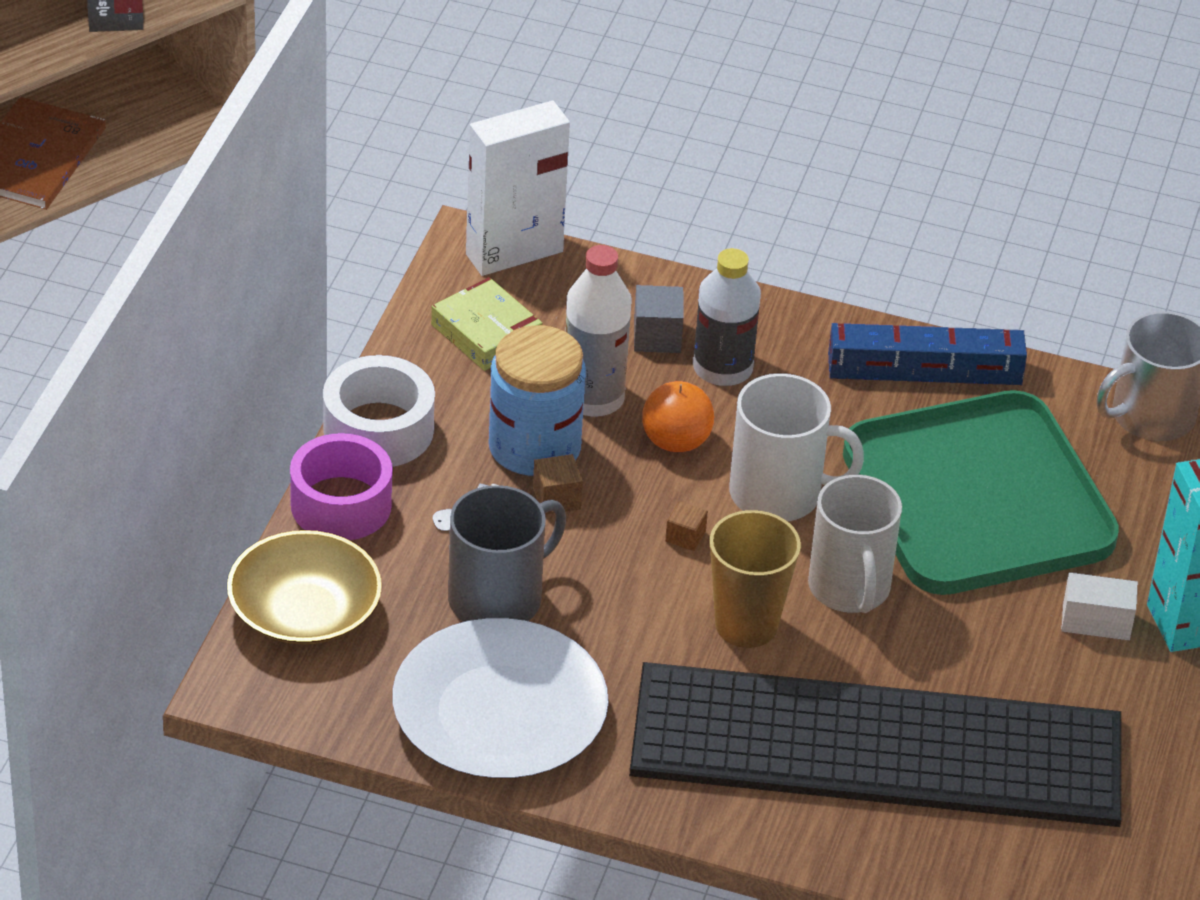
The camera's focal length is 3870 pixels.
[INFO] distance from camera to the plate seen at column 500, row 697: 3.5m.
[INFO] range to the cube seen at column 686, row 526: 3.6m.
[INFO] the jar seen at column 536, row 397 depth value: 3.6m.
